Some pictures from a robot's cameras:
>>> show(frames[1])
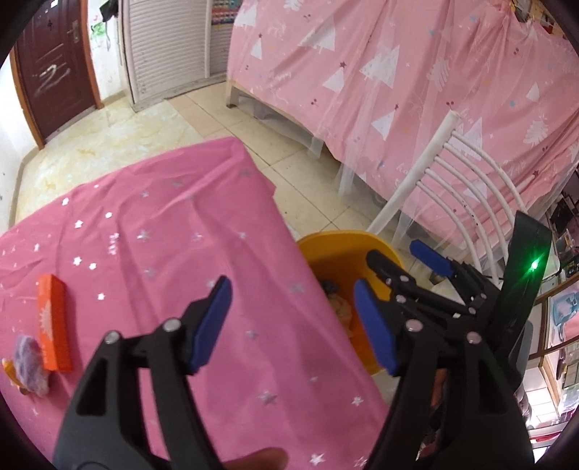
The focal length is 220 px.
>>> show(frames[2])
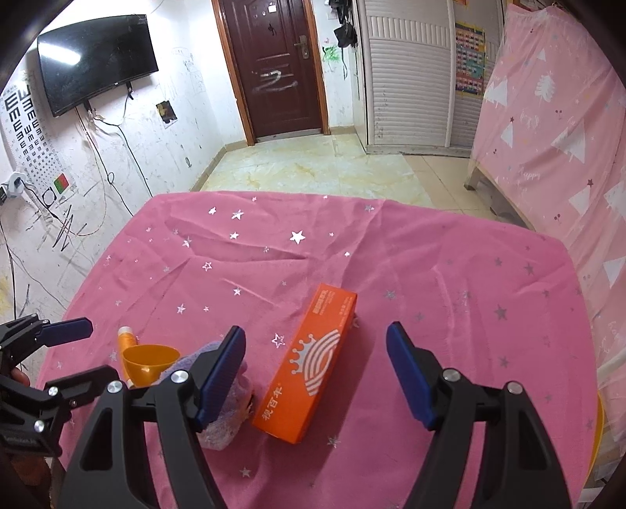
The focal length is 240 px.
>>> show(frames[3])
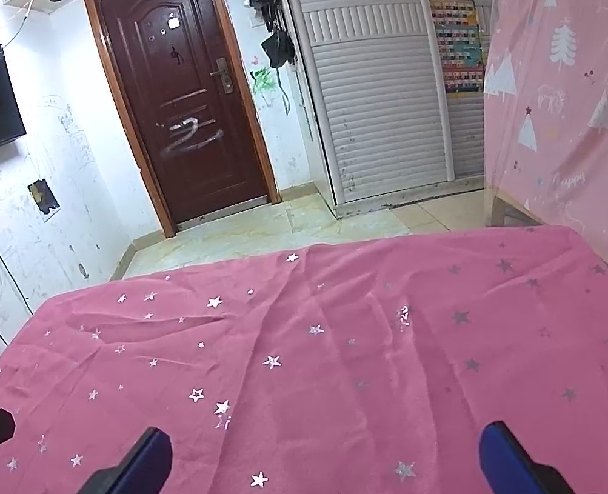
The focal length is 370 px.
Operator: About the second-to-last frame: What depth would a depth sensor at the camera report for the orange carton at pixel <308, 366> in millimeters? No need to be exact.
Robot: Roughly 114 mm.
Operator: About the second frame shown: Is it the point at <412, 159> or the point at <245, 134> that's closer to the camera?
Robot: The point at <412, 159> is in front.
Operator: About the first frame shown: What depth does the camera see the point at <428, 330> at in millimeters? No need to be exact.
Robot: Maybe 65 mm.
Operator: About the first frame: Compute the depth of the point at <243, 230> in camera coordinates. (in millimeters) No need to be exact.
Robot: Estimated at 200 mm.
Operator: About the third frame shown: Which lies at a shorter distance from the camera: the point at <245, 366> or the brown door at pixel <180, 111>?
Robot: That would be the point at <245, 366>.
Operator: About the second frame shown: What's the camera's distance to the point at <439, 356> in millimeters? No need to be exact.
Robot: Maybe 129 mm.
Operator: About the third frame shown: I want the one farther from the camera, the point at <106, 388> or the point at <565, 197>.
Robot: My answer is the point at <565, 197>.
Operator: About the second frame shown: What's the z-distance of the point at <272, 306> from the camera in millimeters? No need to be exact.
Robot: 168 mm from the camera.
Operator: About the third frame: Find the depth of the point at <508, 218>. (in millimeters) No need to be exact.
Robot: 1746 mm.
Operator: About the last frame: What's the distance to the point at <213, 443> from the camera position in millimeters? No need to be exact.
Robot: Its depth is about 164 mm.
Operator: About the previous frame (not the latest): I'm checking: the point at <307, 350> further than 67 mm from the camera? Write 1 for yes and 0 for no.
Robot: 1
